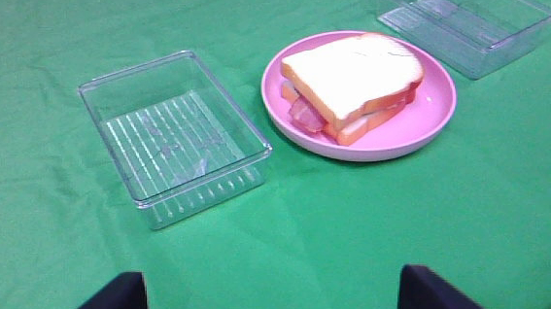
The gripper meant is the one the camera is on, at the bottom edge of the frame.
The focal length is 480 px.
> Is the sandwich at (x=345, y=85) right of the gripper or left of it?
right
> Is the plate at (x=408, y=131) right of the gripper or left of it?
right
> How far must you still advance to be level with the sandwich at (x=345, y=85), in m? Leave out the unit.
0.404
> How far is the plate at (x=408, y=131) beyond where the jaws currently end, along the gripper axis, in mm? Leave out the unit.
396
